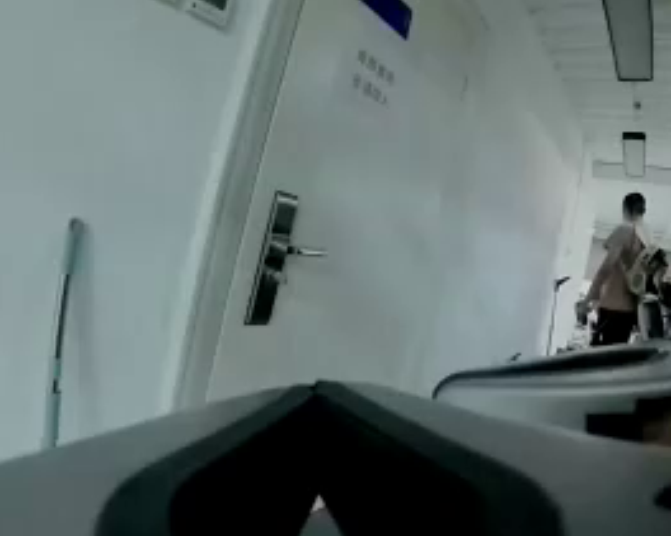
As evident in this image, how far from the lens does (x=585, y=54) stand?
214.5 cm

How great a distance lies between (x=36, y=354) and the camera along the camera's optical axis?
595 mm

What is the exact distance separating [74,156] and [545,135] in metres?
2.774

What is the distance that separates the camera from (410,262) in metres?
1.427

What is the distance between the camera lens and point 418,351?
164.9cm

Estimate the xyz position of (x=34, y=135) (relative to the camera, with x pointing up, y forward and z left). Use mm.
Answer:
(199, 502, 497)

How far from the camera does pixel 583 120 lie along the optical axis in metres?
3.249

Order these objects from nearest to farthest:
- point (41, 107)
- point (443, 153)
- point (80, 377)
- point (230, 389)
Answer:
point (41, 107) < point (80, 377) < point (230, 389) < point (443, 153)

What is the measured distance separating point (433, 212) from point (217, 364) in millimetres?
975

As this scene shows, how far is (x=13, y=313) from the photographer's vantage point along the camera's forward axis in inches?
21.69

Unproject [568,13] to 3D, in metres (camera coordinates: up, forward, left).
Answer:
(1.433, 1.760, -1.410)

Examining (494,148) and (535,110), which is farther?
(535,110)

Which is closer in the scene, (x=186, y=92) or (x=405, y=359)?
(x=186, y=92)

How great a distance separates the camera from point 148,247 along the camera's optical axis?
712mm

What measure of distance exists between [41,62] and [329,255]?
824 mm

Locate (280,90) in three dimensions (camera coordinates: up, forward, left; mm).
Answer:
(411, 818, 126)

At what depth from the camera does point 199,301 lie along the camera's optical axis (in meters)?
0.802

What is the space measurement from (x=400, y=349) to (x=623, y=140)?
270.1cm

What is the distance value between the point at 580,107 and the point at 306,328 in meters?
3.395

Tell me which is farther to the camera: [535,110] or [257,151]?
[535,110]

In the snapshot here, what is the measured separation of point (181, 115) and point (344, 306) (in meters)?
0.739

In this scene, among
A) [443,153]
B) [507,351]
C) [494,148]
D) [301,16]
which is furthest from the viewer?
[507,351]

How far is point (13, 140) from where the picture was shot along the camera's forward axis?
1.578 feet
